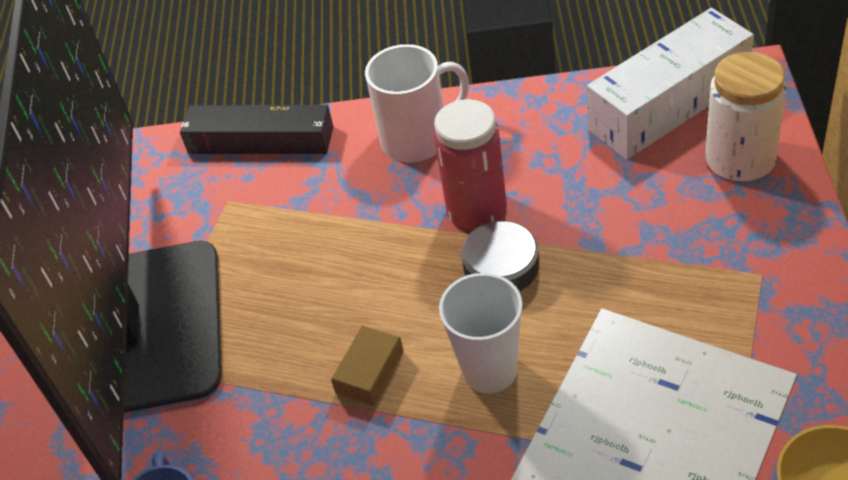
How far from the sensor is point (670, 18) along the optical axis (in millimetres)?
2934

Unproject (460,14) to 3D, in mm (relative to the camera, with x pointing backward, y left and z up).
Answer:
(-3045, -94, 578)

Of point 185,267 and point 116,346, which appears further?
point 185,267

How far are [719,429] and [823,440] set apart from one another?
97 millimetres

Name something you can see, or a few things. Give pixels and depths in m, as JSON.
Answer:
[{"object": "cup", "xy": [483, 317], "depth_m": 1.222}, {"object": "box", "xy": [662, 83], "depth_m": 1.380}]

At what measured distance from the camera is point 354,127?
150.5cm

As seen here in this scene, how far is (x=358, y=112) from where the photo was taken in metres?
1.522

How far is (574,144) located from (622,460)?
0.435m

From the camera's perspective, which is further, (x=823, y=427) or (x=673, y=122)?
(x=673, y=122)

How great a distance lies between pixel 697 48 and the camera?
1411 millimetres

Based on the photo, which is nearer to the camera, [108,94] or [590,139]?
[108,94]

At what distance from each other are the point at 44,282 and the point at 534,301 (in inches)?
20.75

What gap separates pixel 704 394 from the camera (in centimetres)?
119.1

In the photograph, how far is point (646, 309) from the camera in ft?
4.155

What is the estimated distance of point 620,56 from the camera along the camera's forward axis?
286.8 cm

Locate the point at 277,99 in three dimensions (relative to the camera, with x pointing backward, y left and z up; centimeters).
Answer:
(-292.2, 36.0, 34.5)

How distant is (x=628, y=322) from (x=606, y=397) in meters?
0.097

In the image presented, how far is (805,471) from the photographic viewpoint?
1.119 meters
